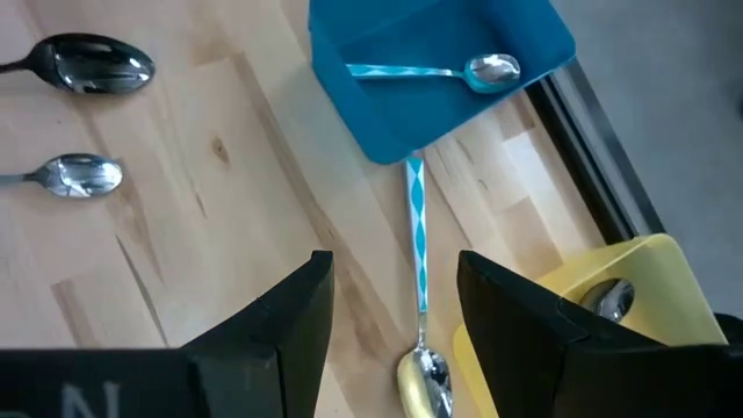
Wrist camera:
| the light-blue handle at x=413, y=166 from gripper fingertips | 199 mm |
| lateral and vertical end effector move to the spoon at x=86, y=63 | 202 mm left, 57 mm up |
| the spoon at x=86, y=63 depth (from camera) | 251 mm |
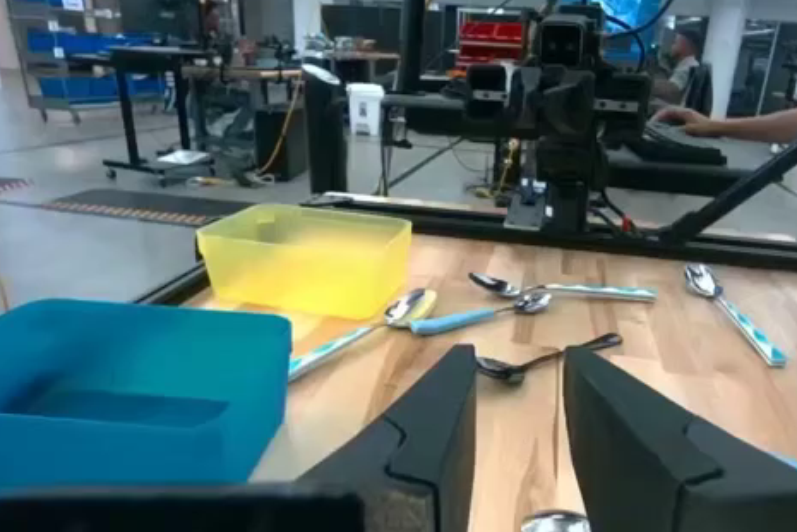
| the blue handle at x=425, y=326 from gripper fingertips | 390 mm |
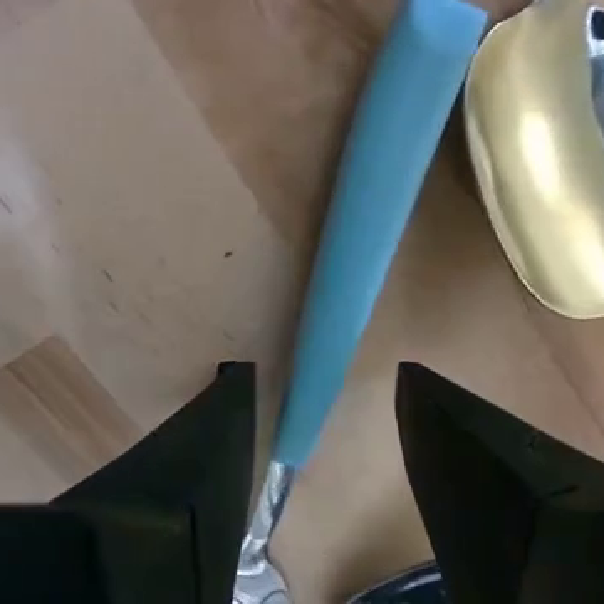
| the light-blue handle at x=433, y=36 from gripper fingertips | 65 mm |
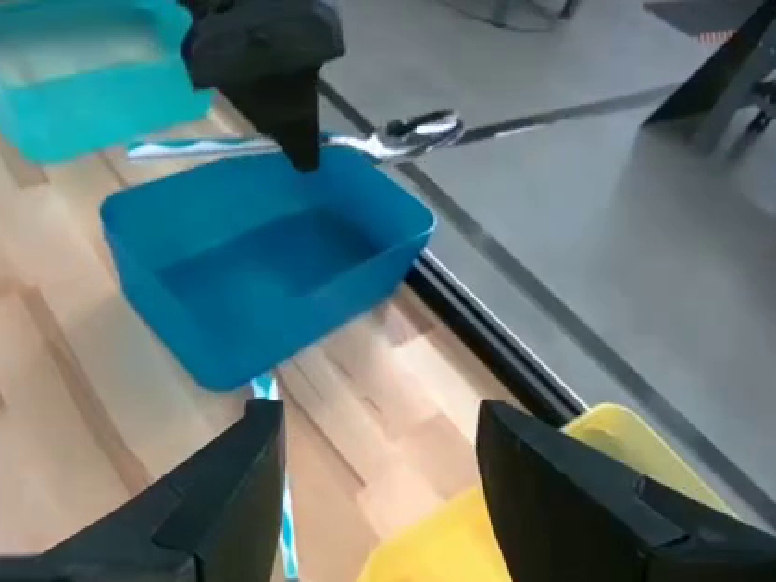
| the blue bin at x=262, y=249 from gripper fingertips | 345 mm |
